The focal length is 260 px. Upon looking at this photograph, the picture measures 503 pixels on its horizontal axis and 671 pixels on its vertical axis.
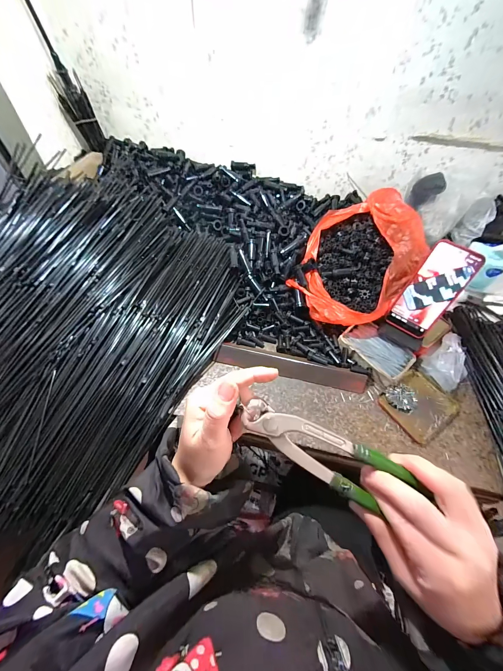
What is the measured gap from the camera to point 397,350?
1.684 feet

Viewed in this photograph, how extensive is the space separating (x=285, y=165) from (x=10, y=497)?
860mm

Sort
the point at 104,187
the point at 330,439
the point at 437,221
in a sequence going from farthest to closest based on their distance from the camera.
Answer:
the point at 437,221
the point at 104,187
the point at 330,439

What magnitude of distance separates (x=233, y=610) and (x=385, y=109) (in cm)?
87.1

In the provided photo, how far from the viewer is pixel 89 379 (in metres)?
0.417

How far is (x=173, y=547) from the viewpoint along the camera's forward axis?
25.5cm

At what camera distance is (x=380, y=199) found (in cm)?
55.1

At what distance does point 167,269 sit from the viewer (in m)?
0.530

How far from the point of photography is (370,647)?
8.51 inches

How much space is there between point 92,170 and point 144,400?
0.616 meters

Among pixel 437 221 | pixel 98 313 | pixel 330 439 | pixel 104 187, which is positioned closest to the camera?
pixel 330 439

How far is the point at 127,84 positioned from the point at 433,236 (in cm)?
82.7

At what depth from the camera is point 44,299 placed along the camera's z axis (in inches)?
16.67

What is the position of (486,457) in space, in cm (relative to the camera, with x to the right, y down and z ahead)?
(39.1, 20.4, 43.9)

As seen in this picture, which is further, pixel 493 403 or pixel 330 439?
pixel 493 403

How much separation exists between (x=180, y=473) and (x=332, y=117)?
0.769 m

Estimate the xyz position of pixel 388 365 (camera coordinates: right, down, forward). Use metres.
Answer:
(0.262, 0.058, 0.505)

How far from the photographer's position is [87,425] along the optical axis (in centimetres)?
39.6

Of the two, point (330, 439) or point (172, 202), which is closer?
point (330, 439)

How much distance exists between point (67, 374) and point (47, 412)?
0.193 ft

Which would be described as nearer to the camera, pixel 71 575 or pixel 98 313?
pixel 71 575

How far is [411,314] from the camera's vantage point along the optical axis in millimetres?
496

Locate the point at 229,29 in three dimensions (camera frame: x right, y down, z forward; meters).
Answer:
(-0.045, -0.616, 0.529)
